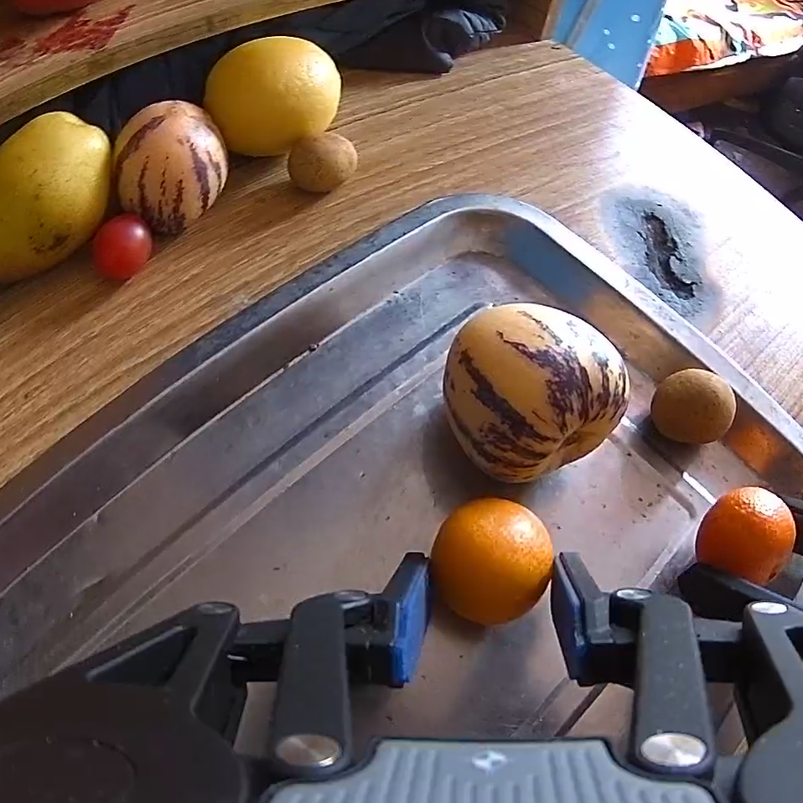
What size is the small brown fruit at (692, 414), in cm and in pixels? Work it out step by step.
Physical size ≈ 2.6 cm
Endpoints: (690, 445), (697, 369)
Size in the image = √((697 - 690)² + (445 - 369)²) = 76 px
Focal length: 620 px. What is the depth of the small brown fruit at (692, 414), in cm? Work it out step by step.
Distance from the camera = focal length × physical size / size in the image = 620 × 2.6 / 76 = 21.2 cm
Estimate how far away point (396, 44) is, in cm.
28.6
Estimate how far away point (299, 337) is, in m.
0.20
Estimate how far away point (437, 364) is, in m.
0.21
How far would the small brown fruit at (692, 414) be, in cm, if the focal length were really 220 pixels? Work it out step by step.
Distance from the camera = focal length × physical size / size in the image = 220 × 2.6 / 76 = 7.5 cm
